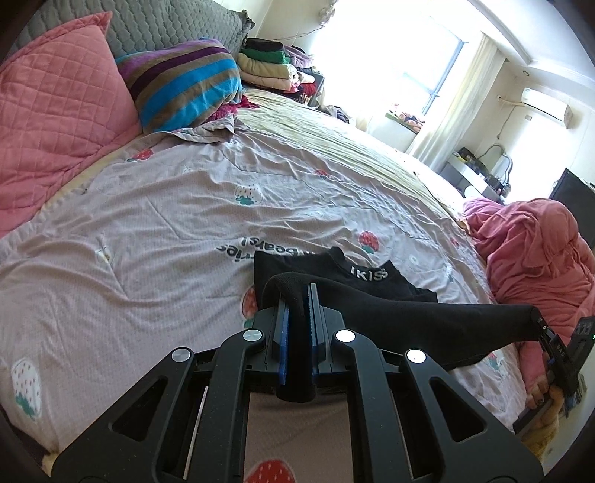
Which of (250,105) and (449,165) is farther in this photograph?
(449,165)

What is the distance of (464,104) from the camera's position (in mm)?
1962

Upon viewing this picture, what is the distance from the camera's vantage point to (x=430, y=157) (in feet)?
8.36

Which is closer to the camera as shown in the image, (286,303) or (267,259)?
(286,303)

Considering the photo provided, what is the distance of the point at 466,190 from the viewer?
84.16 inches

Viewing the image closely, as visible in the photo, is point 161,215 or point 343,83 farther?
point 343,83

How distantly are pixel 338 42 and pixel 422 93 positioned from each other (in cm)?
137.8

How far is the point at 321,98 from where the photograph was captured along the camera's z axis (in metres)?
2.29

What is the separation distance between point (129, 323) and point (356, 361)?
25.8 centimetres

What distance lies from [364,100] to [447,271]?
2533 millimetres

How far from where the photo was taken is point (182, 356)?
6.2cm

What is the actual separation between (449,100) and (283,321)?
3264mm

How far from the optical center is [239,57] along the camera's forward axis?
1316 mm

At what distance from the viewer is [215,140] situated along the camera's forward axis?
56.2 centimetres

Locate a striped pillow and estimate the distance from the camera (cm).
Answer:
[186,86], 50.6 cm

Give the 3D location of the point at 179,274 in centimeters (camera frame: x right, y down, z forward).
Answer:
(-15.9, 5.0, 27.7)

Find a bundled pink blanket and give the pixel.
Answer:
(539,253)

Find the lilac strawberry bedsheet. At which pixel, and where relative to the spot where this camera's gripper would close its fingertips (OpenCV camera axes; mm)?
(149, 230), offset (-227, -45, 170)

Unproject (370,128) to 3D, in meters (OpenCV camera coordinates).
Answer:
(0.904, -1.341, 2.496)

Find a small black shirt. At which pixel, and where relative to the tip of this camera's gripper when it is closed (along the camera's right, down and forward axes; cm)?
[372, 275], offset (14.3, 3.8, 28.6)

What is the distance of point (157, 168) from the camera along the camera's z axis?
39.7 centimetres

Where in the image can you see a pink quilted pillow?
(56, 112)
